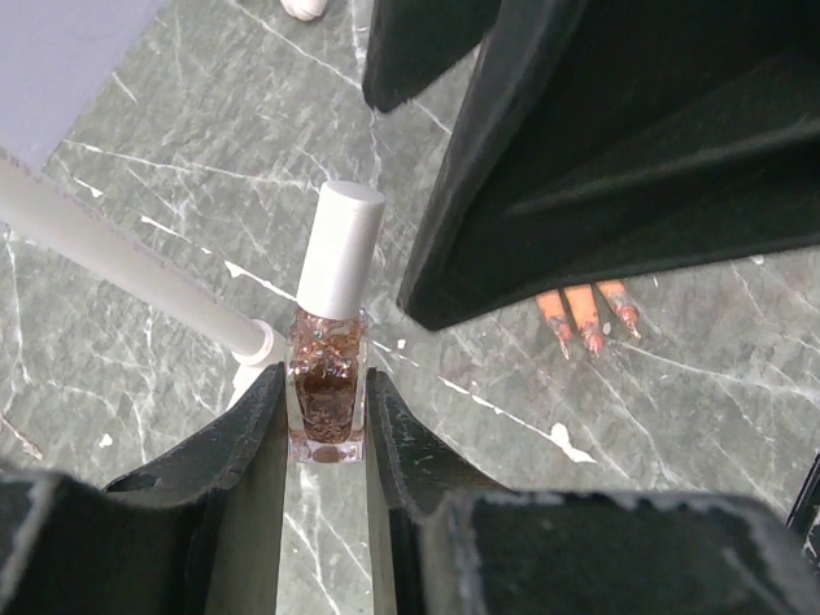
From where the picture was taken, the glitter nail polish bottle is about fourteen centimetres away.
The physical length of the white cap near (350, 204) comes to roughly three centimetres.
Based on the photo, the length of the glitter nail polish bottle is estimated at seven centimetres.
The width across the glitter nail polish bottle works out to two centimetres.
